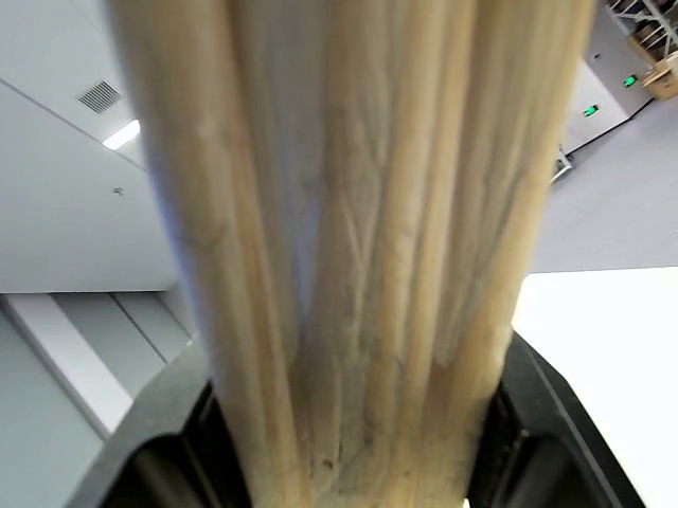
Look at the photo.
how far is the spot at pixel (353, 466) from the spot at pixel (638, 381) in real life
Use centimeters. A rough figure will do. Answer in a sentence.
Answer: From the spot at pixel (638, 381) to the spot at pixel (353, 466) it is 44 cm.
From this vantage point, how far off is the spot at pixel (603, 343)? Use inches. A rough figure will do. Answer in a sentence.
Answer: Looking through the camera, the spot at pixel (603, 343) is about 18 in away.
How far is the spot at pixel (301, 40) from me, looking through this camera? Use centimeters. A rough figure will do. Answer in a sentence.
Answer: Along the camera's viewing axis, the spot at pixel (301, 40) is 4 cm out.
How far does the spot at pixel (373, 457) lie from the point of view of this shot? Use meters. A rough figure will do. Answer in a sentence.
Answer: The depth of the spot at pixel (373, 457) is 0.06 m.
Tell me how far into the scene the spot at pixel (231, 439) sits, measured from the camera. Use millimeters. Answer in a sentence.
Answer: The z-distance from the camera to the spot at pixel (231, 439) is 61 mm.
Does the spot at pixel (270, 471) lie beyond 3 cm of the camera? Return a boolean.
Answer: true
